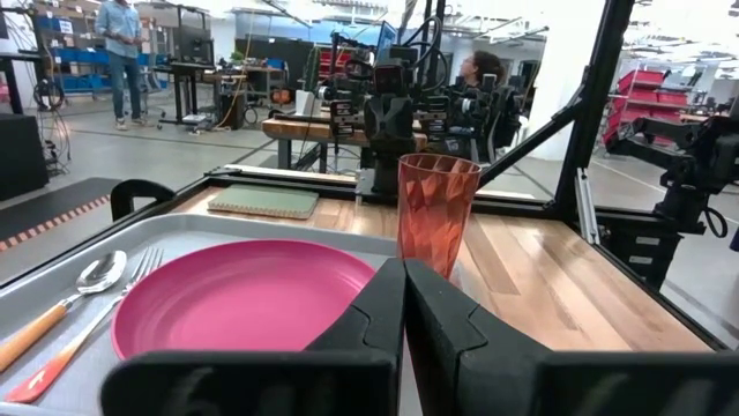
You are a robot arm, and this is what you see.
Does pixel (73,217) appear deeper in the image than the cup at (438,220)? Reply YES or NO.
YES
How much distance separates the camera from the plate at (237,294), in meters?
Around 0.418 m.
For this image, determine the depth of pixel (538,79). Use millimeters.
Depth: 4527 mm.
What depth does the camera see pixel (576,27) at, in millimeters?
Pixel (576,27) sits about 4198 mm away.
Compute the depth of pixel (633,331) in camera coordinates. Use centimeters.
It's about 41.4 cm away.
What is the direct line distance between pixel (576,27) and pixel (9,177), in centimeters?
I get 553.5 cm.
